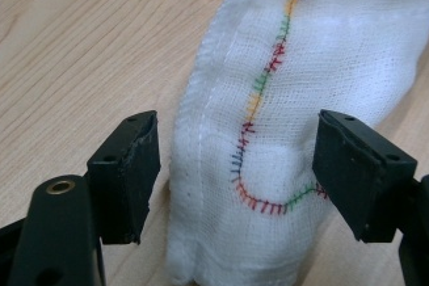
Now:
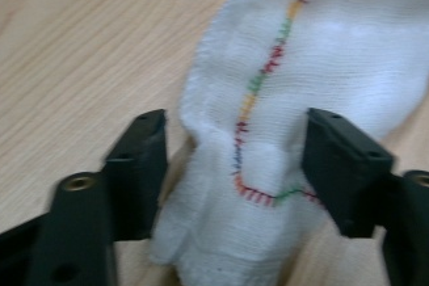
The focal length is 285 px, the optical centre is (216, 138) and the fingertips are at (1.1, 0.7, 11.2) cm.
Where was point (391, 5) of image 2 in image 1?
out of view
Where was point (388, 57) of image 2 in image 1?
[386, 44]
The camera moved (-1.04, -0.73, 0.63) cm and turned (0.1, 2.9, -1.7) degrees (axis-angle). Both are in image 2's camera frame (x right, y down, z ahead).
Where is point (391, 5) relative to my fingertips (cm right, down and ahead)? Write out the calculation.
In image 1: out of view, so can't triangulate
Estimated depth ≈ 13.1 cm
Right of the camera ≈ 8.2 cm
Down from the camera ≈ -6.2 cm
Offset = (right, down, depth) - fingertips = (8.2, -6.2, 13.1) - (1.1, 0.7, 11.2) = (7.1, -6.9, 1.9) cm
Between the fingers? no
